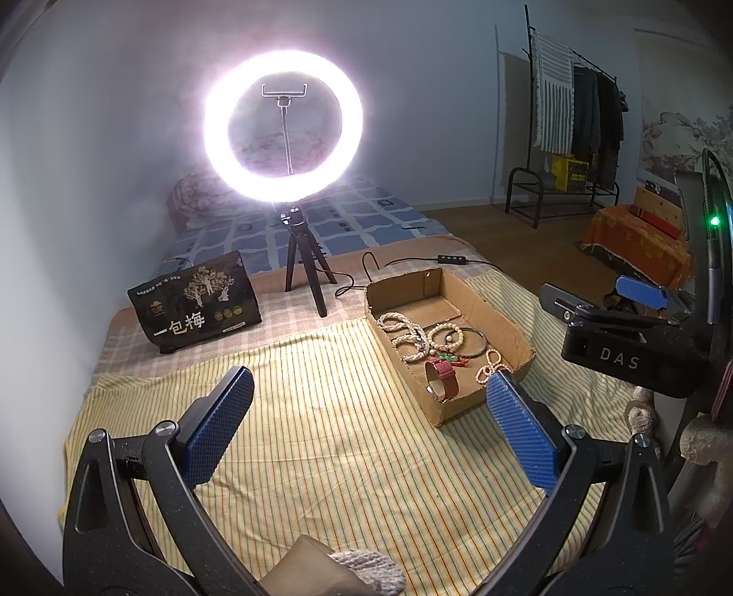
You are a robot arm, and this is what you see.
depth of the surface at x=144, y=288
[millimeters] 386 mm.
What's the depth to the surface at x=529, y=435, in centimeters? 6.9 cm.
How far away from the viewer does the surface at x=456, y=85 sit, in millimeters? 1553 mm.
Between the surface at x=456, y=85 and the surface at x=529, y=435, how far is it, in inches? 85.9 in.
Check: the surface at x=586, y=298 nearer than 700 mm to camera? Nope.
